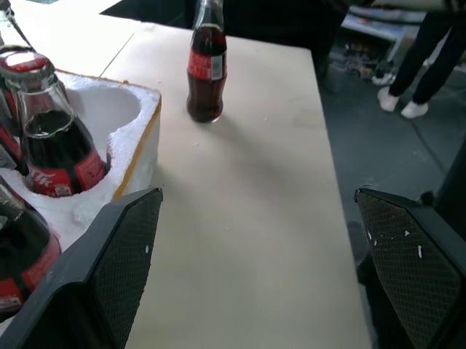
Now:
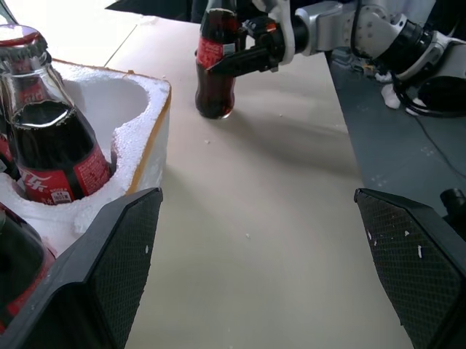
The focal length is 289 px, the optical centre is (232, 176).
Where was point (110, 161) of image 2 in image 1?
[105, 161]
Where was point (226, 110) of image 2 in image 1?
[215, 115]
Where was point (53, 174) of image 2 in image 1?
[57, 172]
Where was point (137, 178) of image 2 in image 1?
[129, 176]
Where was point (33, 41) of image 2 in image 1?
[44, 67]
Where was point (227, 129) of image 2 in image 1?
[216, 132]
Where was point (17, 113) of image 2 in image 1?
[28, 122]
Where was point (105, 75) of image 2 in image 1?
[103, 84]
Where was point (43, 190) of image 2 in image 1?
[48, 185]
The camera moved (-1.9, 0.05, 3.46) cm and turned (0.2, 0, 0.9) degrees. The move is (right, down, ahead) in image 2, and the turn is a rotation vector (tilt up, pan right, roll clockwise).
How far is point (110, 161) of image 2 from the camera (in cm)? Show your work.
Same point in image 1: (105, 161)
Lens distortion: small
Corrected for the turn = (105, 161) rotated by (-0.2, 0, -0.9) degrees = (105, 164)
Shift in x = 105 − 110 = -5 px, too small to triangulate
Estimated depth ≈ 22.5 cm
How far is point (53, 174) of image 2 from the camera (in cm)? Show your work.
Same point in image 1: (57, 172)
Lens distortion: small
Corrected for the turn = (57, 172) rotated by (-0.2, 0, -0.9) degrees = (57, 176)
Shift in x = 57 − 53 = 4 px, too small to triangulate
Estimated depth ≈ 16.8 cm
